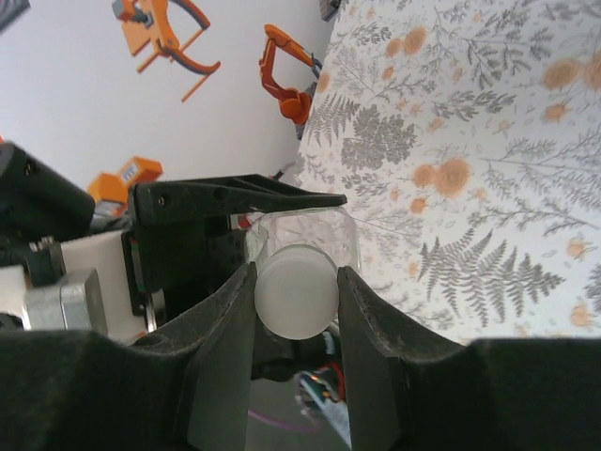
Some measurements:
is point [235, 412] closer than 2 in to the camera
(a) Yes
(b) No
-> b
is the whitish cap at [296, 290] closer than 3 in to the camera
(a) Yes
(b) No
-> b
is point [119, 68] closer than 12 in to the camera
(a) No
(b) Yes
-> a
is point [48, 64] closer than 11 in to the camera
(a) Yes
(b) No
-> b
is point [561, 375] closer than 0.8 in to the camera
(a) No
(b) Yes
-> a
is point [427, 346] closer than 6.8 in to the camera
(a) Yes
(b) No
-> a
